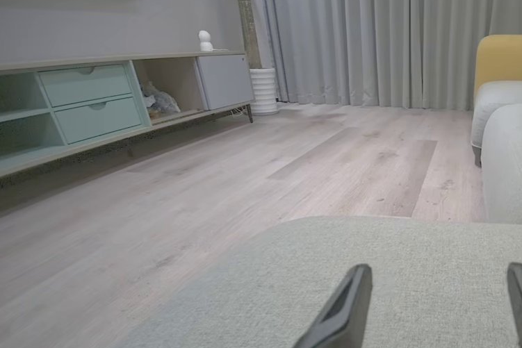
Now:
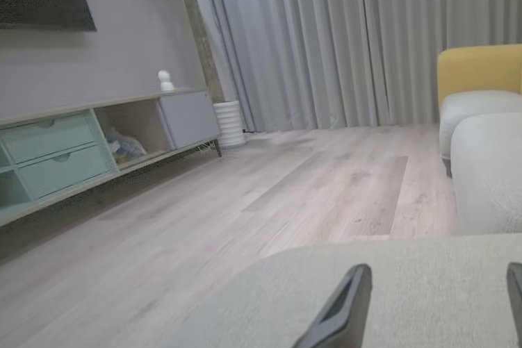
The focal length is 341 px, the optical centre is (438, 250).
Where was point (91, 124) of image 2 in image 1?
[129, 76]
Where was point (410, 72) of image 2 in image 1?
[449, 56]
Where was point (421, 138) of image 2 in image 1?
[452, 125]
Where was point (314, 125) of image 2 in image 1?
[346, 101]
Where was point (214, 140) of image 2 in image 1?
[247, 106]
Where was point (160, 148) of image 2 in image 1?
[193, 108]
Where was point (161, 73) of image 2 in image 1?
[202, 33]
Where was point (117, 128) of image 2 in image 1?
[154, 82]
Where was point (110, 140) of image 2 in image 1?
[146, 94]
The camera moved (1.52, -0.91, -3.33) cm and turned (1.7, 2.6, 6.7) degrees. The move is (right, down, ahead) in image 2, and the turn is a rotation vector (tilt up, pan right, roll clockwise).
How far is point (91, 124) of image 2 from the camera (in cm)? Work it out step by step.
In image 1: (129, 76)
Lens distortion: too large to triangulate
Depth by eye ~ 151.2 cm
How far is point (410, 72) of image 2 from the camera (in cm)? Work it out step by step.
In image 1: (449, 56)
Lens distortion: small
With the camera's turn undone = (449, 56) rotated by (-1.7, -2.6, -6.7) degrees = (412, 70)
Parallax in x = 412 - 410 = 2 px, too small to triangulate
Depth by eye ~ 325.6 cm
